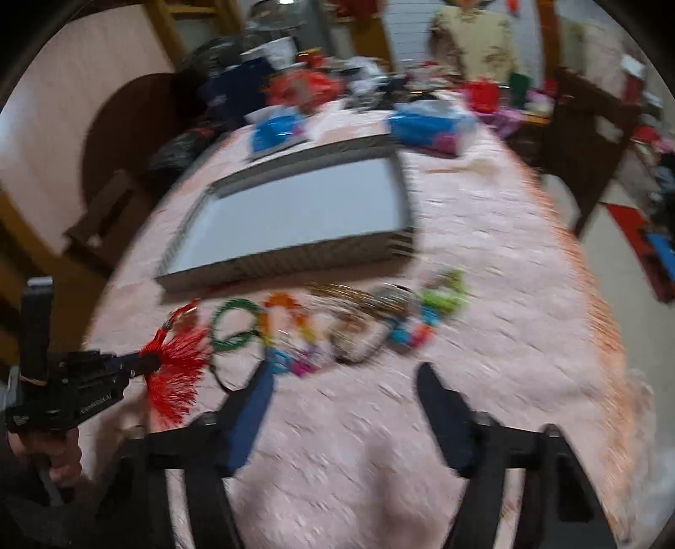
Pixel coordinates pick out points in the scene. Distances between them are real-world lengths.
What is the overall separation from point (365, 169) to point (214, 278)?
0.25m

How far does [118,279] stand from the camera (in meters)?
0.40

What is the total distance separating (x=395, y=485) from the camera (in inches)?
5.34

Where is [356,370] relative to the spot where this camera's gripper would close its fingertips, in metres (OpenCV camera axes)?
(0.012, 0.016, 0.061)

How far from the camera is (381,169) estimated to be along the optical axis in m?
0.33

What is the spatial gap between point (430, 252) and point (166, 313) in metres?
0.33

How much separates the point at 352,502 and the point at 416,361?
0.11 metres

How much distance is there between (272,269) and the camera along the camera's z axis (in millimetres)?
256

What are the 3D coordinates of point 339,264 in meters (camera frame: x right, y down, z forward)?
(0.000, -0.033, 0.248)

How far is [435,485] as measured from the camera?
0.13 metres

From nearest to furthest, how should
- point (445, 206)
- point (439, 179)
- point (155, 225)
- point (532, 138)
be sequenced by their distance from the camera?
point (445, 206) < point (439, 179) < point (155, 225) < point (532, 138)

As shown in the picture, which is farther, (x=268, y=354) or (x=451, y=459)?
(x=268, y=354)

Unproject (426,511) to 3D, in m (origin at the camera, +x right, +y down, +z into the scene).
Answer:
(0.056, 0.135, 0.119)

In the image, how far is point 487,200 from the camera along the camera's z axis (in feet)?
0.83

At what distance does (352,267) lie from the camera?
0.24 meters

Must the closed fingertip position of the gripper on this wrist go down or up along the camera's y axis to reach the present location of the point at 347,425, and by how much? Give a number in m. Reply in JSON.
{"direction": "down", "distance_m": 0.052}

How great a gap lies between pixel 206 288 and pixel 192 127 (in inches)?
43.56

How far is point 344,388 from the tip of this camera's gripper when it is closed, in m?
0.06

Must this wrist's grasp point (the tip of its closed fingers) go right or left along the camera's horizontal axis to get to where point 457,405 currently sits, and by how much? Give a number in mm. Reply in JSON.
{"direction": "right", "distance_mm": 41}

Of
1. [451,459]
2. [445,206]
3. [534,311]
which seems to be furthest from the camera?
[445,206]

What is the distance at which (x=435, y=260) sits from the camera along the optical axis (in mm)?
226

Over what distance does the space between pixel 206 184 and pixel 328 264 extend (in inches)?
17.93

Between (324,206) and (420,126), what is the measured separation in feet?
0.67

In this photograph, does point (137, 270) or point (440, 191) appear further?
point (137, 270)

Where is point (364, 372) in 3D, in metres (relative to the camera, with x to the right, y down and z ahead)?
(0.018, 0.054, 0.187)

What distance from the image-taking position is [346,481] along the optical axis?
145mm

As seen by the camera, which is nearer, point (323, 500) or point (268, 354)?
point (323, 500)
